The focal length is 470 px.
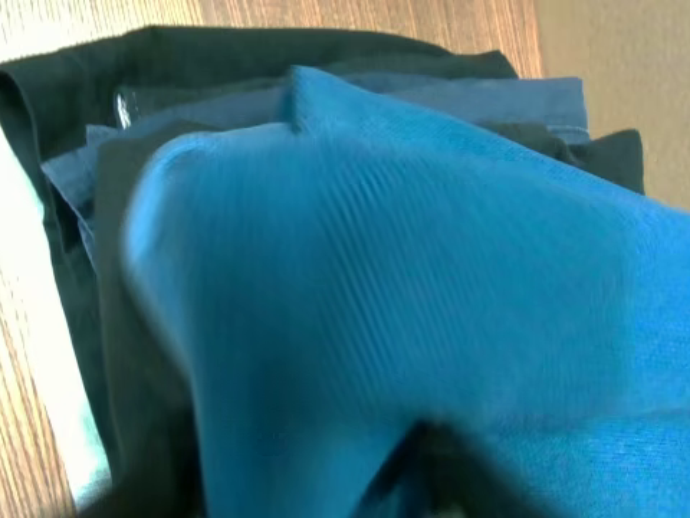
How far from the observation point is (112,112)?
0.17 m

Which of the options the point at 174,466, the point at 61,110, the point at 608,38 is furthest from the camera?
the point at 608,38

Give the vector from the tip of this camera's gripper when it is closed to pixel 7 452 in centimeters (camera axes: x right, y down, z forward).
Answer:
(-13.8, 5.0, 9.5)

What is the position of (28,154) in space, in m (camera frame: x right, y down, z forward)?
(-0.115, -0.038, 0.161)

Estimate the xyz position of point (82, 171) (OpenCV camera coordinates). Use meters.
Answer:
(-0.086, -0.029, 0.147)

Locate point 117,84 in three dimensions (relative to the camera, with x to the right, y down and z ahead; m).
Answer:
(-0.086, -0.066, 0.170)

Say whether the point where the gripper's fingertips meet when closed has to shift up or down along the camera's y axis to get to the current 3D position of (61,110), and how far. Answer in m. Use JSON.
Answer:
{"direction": "up", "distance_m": 0.085}

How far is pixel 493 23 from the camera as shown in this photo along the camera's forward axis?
35.1 centimetres

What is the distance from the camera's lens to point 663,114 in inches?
12.61

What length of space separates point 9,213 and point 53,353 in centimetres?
6.4

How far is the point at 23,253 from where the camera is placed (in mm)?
194

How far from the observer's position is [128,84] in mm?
174

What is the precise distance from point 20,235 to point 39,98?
0.07m

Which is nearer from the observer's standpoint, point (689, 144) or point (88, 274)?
point (88, 274)

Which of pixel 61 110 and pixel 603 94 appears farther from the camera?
pixel 603 94

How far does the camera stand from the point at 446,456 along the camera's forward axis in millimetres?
71

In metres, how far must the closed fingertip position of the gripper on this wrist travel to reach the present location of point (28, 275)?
0.17

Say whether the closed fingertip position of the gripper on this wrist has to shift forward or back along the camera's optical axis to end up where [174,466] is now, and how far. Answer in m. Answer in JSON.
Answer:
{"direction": "back", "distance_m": 0.029}

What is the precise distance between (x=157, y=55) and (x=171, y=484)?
0.564ft

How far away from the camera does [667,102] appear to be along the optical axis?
12.43 inches

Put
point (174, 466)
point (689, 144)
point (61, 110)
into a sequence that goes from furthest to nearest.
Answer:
point (689, 144), point (61, 110), point (174, 466)

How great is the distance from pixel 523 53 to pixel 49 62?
1.094ft

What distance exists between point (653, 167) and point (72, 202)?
0.36 m

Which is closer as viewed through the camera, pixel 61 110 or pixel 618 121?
pixel 61 110

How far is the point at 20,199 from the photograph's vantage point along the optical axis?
0.19 m

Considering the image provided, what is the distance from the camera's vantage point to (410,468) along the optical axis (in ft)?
0.26

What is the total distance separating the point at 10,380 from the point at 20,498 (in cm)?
5.3
